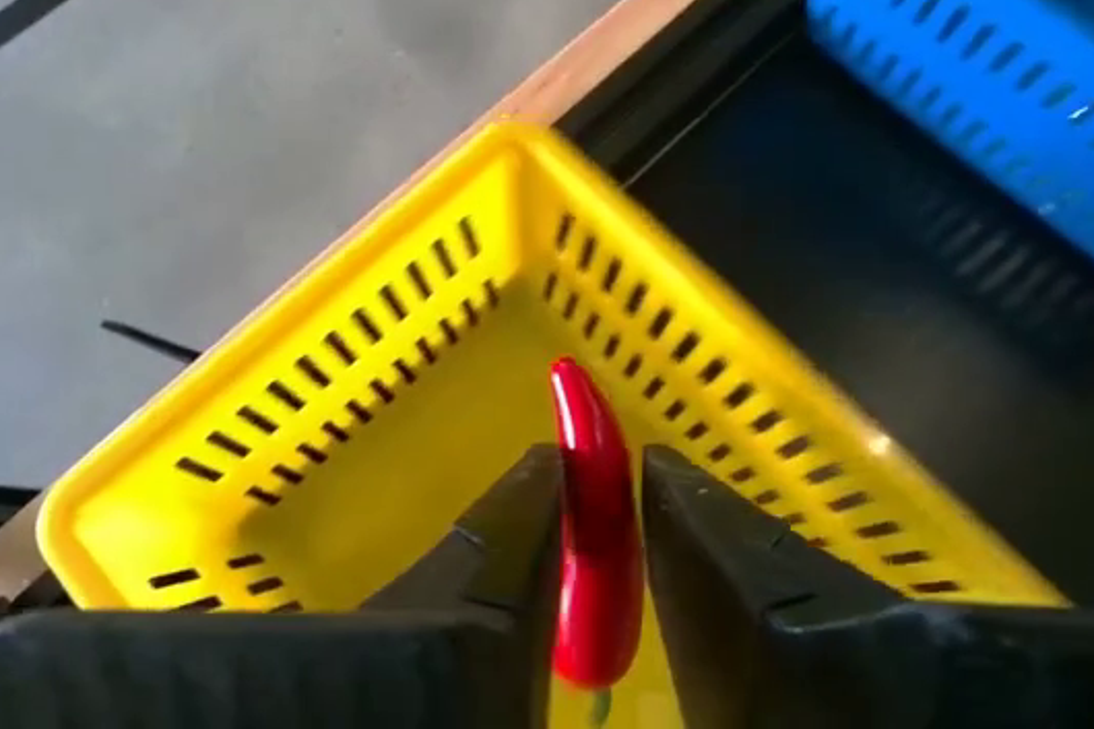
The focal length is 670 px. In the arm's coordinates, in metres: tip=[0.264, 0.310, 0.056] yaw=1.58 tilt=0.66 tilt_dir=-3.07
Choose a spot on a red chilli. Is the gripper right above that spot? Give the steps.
Red chilli: pixel (591, 511)
Going straight down, the gripper lands at: (608, 479)
Gap right in the image ≈ -0.003 m
Gap up in the image ≈ -0.006 m
Image right, in the arm's axes = (cos(yaw), sin(yaw)) = (cos(1.58), sin(1.58)) = (-0.009, 1.000)
Image up, in the arm's axes = (-sin(yaw), cos(yaw)) = (-1.000, -0.009)
Move = gap right × image right + gap up × image up = -0.003 × (-0.009, 1.000) + (-0.006) × (-1.000, -0.009) = (0.006, -0.003) m
New position = tip + move = (0.264, 0.310) + (0.006, -0.003) = (0.270, 0.307) m
Distance to move = √(0.006² + (-0.003)²) = 0.007 m
Lined up (within 0.02 m)? 0.007 < 0.02, so yes
